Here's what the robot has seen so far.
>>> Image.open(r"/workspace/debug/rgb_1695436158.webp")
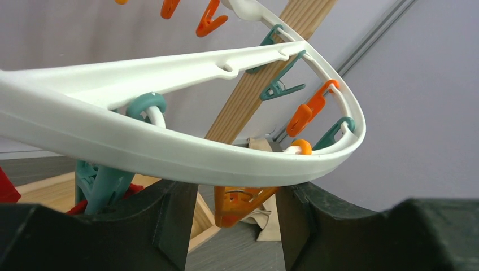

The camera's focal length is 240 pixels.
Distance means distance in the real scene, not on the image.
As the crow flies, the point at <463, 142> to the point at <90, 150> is 29.5 inches.
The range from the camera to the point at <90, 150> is 2.5 inches.
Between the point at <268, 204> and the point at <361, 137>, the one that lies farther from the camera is the point at <268, 204>.
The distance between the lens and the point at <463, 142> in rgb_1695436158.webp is 22.1 inches.
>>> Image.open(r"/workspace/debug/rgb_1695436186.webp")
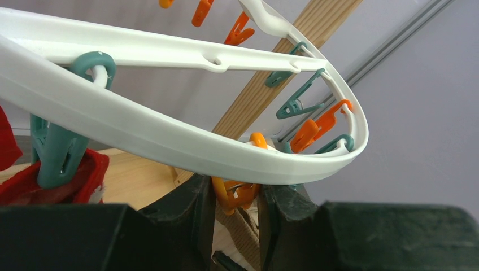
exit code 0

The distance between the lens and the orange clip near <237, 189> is 4.7 inches.
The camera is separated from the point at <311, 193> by 34.2 inches.
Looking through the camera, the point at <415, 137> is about 25.3 inches away.
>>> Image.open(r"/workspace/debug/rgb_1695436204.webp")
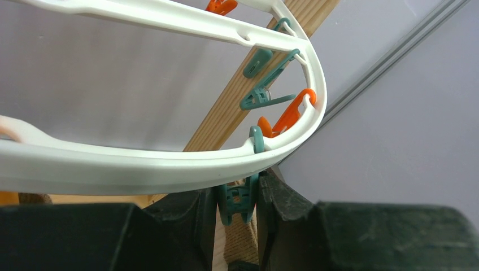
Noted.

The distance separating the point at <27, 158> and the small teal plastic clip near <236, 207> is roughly 3.4 inches.
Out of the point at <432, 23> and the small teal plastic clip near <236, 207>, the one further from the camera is the point at <432, 23>.
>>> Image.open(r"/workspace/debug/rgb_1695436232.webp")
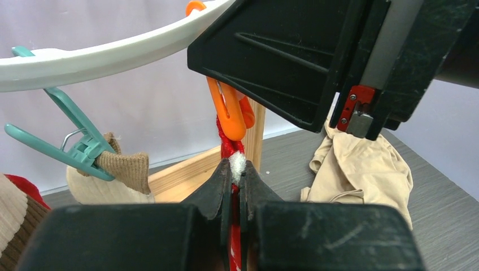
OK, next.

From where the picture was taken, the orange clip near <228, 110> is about 5.2 inches away.
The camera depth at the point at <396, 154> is 22.4 inches.
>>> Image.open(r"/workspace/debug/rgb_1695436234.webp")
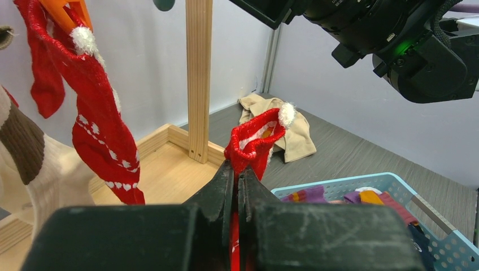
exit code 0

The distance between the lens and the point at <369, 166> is 26.1 inches.
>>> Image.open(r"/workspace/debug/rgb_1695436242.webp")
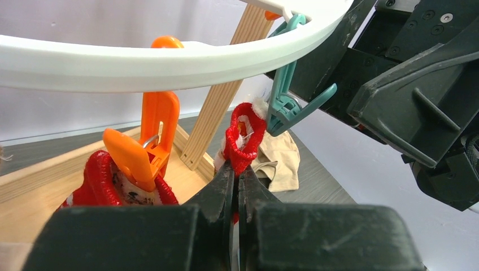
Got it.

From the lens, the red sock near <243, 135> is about 5.1 inches away.
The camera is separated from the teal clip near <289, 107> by 4.9 inches.
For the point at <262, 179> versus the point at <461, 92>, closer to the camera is the point at <461, 92>.
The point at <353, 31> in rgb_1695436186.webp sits 24.0 inches from the camera.
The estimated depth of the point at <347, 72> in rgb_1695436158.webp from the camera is 30.3 inches.
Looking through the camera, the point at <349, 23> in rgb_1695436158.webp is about 24.9 inches away.
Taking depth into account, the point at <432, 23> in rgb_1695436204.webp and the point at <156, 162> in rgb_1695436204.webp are 30.3 inches apart.
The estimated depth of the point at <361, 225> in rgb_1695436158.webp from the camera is 1.8 inches.
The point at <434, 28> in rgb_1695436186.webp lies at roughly 24.6 inches from the camera.
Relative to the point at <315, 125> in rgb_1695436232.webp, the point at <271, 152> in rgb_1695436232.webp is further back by 20.8 inches.
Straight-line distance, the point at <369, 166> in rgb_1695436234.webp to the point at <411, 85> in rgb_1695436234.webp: 20.2 inches.
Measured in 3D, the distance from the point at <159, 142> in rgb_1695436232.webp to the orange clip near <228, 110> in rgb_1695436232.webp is 18.8 inches.
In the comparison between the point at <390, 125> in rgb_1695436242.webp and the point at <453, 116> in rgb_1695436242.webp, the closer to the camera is the point at <390, 125> in rgb_1695436242.webp.
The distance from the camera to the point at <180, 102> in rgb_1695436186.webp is 23.8 inches.
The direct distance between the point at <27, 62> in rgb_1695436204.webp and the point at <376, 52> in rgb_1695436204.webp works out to 29.7 inches.
